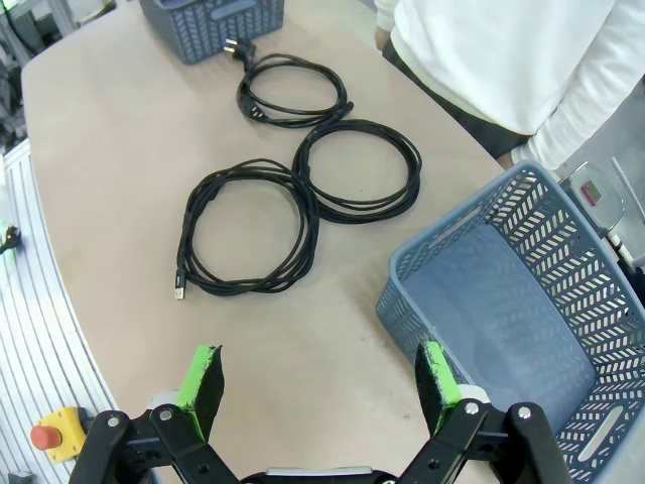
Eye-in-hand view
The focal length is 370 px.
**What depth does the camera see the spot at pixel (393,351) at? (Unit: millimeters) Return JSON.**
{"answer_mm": 384}

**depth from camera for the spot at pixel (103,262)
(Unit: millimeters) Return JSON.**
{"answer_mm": 403}

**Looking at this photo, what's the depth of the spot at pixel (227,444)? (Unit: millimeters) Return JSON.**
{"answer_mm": 337}

